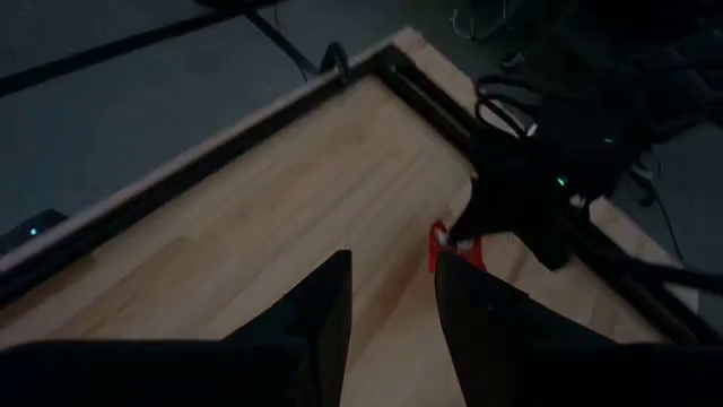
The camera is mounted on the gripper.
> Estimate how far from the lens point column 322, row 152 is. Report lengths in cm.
52.1cm
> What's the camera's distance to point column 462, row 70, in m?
2.376m
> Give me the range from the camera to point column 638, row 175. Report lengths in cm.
239.8cm
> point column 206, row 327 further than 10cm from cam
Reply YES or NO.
YES
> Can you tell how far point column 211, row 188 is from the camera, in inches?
17.2in
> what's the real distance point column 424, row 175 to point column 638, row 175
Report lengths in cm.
251.8cm
